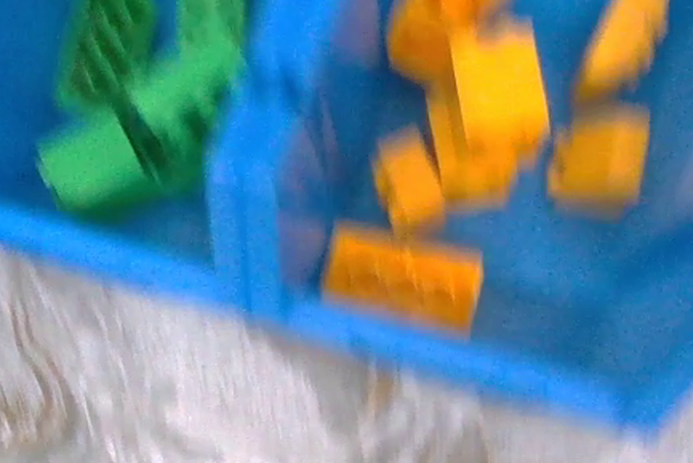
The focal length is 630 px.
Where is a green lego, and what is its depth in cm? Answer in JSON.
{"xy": [106, 50], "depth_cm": 28.8}
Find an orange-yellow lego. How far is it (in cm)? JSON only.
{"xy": [423, 282], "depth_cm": 26.4}
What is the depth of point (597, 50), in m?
0.266
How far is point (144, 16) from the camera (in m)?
0.299
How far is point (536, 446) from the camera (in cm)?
27.5
